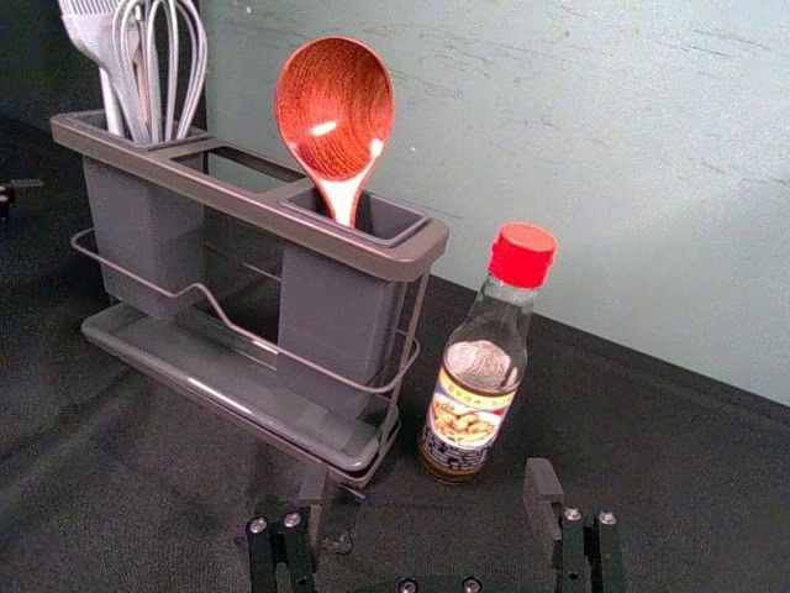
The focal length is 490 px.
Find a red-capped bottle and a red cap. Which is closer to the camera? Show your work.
Red-capped bottle: pixel (484, 365), depth: about 26.4 cm
Red cap: pixel (522, 252), depth: about 23.3 cm
Compare the depths: 23.3 < 26.4
Closer: red cap
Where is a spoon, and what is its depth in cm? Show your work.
Location: (333, 99)
Edge pixels: (307, 173), (360, 42)
Span in the image = sqrt((360 - 307)^2 + (173 - 42)^2) = 141 px
Real span: about 6.8 cm
Distance from the camera = focal length * real span / span in the image = 490 * 6.8 / 141 = 23.6 cm
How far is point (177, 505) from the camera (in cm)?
26.5
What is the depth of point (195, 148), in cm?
27.8
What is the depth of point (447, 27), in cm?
69.7
